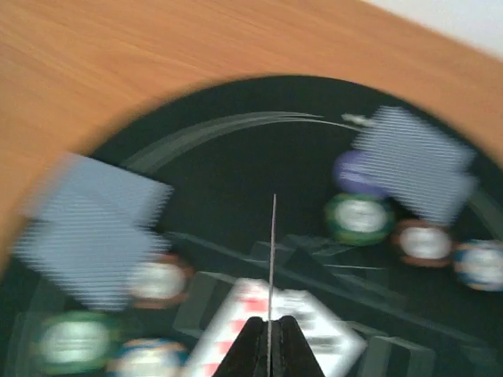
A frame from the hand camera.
> For a two-finger grasp, how wide is the green chip at x=359, y=218?
A) 70 mm
B) 41 mm
B
> What distance separates the blue-white chip at x=486, y=265 from the green chip at x=359, y=218?
A) 111 mm
B) 164 mm
A
> How far off is the green chip at x=359, y=218 from whoever took this picture?
A) 600 mm
B) 275 mm
C) 1306 mm
B
